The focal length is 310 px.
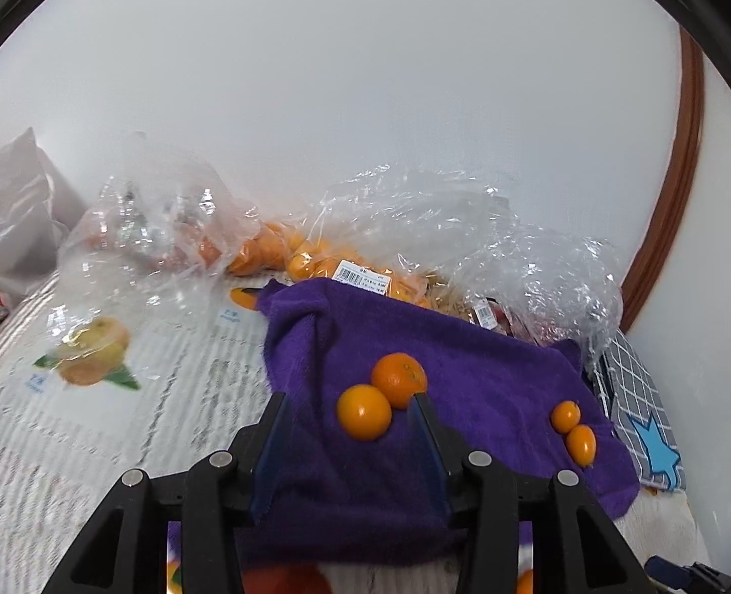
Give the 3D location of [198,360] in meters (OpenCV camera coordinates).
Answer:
(-0.116, 0.043, 0.188)

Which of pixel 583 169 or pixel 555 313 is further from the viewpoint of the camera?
pixel 583 169

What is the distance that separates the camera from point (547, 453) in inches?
8.53

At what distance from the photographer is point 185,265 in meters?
0.223

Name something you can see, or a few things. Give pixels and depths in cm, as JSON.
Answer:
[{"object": "purple towel", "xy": [480, 376], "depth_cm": 29.3}]

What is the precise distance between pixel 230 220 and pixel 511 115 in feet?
1.336

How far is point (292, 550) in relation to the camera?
0.097 metres

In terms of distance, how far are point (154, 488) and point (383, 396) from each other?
14.4 centimetres

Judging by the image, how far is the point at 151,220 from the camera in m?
0.212

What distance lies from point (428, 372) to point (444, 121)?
32.4 cm

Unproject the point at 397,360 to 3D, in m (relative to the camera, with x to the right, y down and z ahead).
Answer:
(0.022, 0.045, 0.214)

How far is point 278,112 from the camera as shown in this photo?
0.325 metres

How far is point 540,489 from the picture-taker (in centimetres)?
6.0

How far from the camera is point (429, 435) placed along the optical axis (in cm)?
8.5

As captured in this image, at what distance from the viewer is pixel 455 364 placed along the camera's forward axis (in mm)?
293

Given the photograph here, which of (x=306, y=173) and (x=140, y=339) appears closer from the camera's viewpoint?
(x=140, y=339)

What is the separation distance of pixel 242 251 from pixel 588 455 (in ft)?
1.297

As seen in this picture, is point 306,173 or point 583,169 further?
point 583,169
